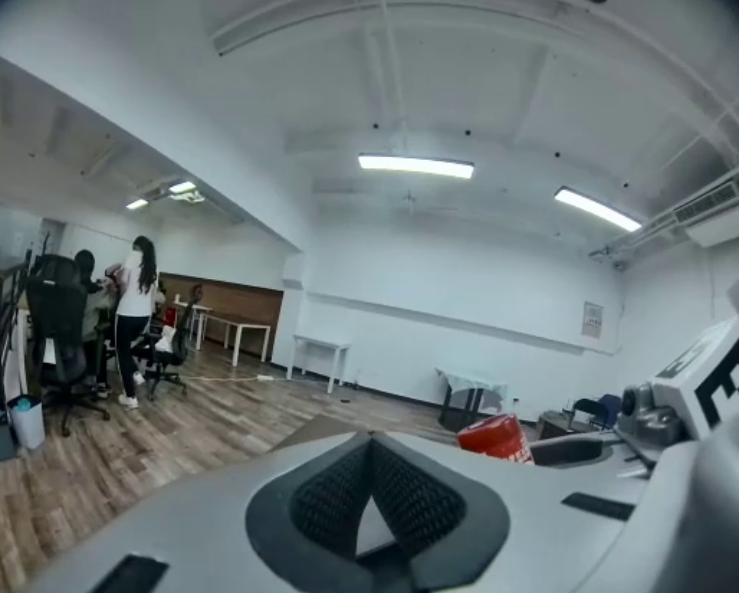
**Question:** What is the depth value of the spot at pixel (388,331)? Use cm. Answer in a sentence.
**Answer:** The spot at pixel (388,331) has a depth from the camera of 384.2 centimetres.

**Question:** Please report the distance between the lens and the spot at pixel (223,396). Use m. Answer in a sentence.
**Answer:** Looking through the camera, the spot at pixel (223,396) is about 2.212 metres away.

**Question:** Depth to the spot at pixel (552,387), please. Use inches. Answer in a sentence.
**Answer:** Seen from the camera, the spot at pixel (552,387) lies at a depth of 122.5 inches.

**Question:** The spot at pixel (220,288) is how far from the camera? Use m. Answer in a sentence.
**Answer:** In camera coordinates, the spot at pixel (220,288) has a depth of 4.769 metres.

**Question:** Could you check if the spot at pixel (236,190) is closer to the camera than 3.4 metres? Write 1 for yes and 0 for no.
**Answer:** 1

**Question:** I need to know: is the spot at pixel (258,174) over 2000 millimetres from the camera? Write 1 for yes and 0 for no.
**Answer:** 1

